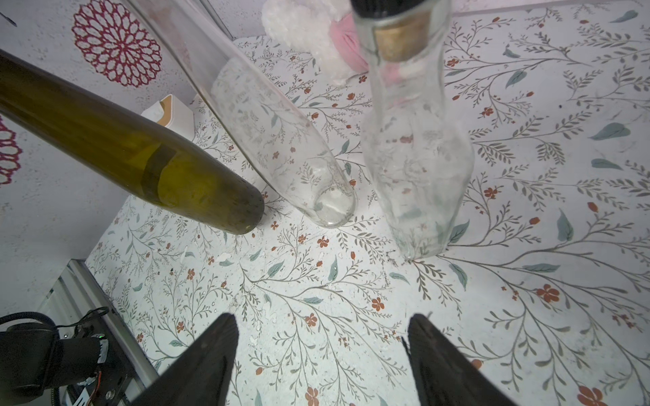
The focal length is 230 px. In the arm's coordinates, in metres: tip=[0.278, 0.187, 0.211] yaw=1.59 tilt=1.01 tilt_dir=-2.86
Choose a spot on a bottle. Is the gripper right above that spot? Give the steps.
Bottle: pixel (197, 188)
Going straight down, the gripper lands at: (392, 330)
Offset right in the image ≈ -0.168 m
Offset up in the image ≈ 0.125 m
Image right, in the arm's axes = (cos(yaw), sin(yaw)) = (cos(1.59), sin(1.59)) = (-0.019, 1.000)
Image up, in the arm's axes = (-sin(yaw), cos(yaw)) = (-1.000, -0.019)
Move = offset right × image right + offset up × image up = -0.168 × (-0.019, 1.000) + 0.125 × (-1.000, -0.019) = (-0.122, -0.170) m
Goal = tip + move = (0.278, 0.187) + (-0.122, -0.170) = (0.156, 0.017) m
Length of the move = √((-0.122)² + (-0.170)²) = 0.209 m
Lined up (within 0.02 m)? 0.209 ≥ 0.02, so no
